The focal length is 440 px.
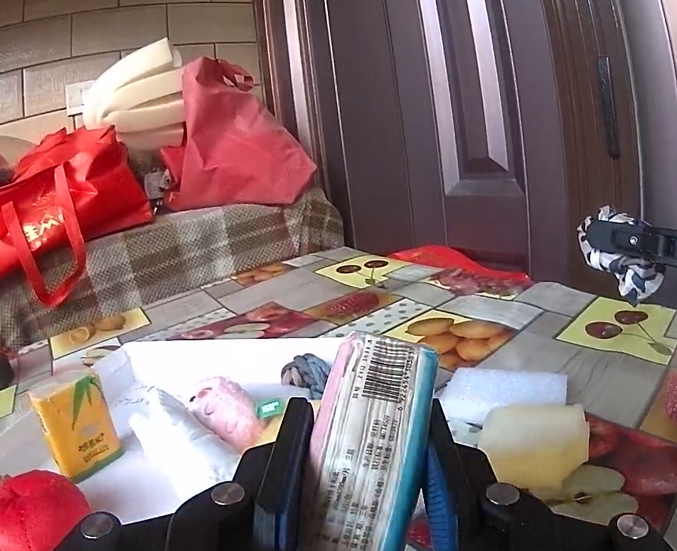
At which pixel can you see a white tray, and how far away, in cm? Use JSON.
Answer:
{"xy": [133, 498], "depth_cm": 23.5}

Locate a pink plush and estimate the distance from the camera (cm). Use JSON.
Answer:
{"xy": [225, 409], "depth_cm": 25.6}

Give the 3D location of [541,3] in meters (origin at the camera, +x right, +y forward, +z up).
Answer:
(0.294, 0.514, 0.415)

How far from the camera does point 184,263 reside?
80.1 centimetres

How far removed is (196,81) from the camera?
2.493 ft

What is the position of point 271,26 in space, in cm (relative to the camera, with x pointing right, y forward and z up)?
(-17.9, 99.8, 64.5)

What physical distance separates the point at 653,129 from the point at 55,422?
0.805 m

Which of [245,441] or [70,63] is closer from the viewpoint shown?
[245,441]

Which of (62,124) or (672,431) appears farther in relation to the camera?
(62,124)

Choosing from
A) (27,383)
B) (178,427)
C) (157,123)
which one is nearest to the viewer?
(178,427)

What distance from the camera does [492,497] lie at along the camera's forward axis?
0.232 ft

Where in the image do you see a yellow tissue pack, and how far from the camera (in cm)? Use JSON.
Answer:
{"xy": [80, 423], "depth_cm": 25.1}

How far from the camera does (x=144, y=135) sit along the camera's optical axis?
2.756 ft

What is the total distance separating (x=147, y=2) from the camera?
962mm

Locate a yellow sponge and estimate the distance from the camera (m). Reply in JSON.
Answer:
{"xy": [538, 441], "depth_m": 0.215}

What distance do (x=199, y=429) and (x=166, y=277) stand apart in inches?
24.45

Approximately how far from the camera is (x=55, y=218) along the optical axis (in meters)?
0.637

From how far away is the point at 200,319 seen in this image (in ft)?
1.929

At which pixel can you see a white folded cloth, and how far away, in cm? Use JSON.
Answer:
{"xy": [183, 434], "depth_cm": 21.6}

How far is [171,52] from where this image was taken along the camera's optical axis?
0.769 meters

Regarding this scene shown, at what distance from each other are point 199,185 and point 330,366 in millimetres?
609

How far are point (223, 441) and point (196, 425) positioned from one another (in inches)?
0.71

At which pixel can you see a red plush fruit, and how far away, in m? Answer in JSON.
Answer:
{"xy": [37, 516], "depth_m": 0.163}
